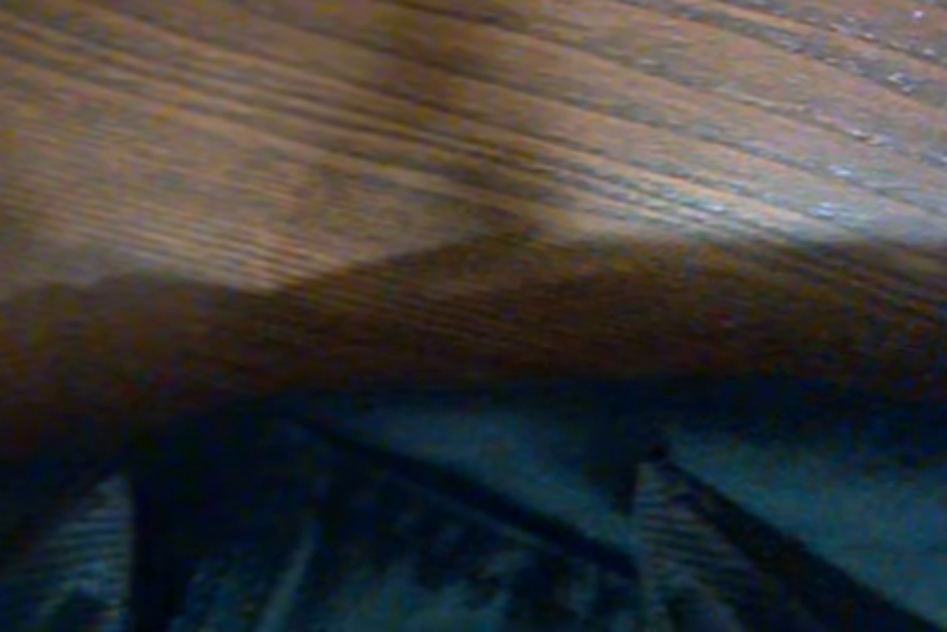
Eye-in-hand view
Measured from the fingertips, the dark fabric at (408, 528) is 7 mm away.
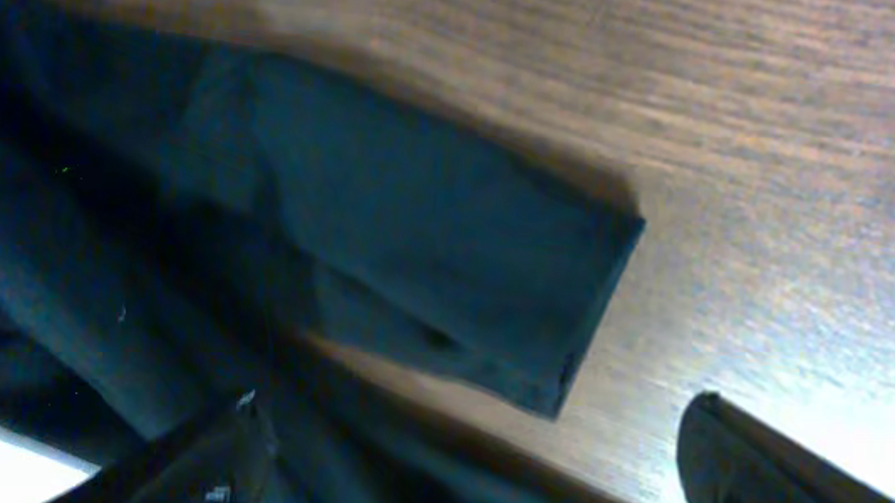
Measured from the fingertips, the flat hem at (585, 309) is 74 mm away.
